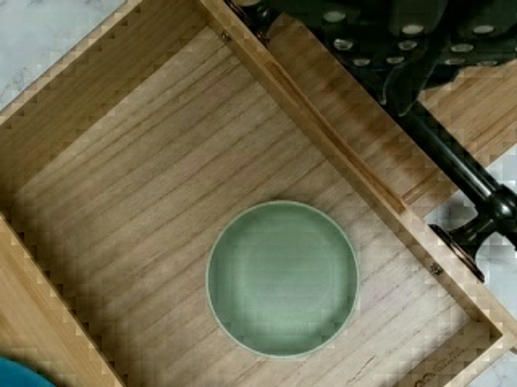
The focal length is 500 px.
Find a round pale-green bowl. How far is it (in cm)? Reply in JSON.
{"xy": [283, 279], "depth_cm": 40.7}
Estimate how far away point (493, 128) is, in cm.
42.6
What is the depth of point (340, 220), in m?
0.415
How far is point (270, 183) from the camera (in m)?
0.425
